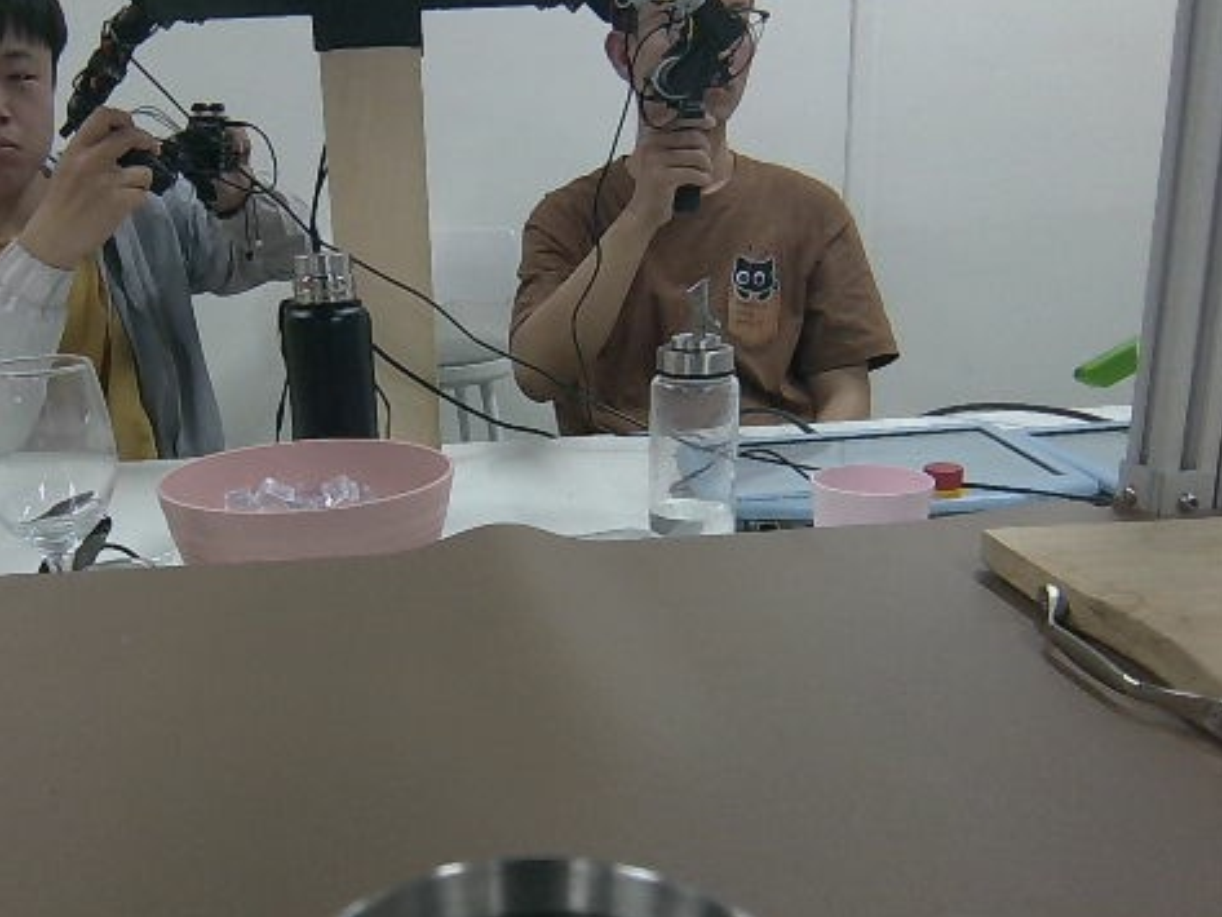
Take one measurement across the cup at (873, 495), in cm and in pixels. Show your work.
Physical size ≈ 7.2 cm
Edge pixels: (812, 495), (931, 495)
Apparent size = 931 - 812 = 119 px
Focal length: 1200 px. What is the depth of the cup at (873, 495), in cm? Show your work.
Depth = focal length · physical size / apparent size = 1200 · 7.2 / 119 = 72.6 cm
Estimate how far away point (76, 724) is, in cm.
42.9
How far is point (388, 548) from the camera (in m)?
0.733
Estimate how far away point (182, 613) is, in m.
0.531
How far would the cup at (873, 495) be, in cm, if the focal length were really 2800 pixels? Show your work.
Depth = focal length · physical size / apparent size = 2800 · 7.2 / 119 = 169.4 cm
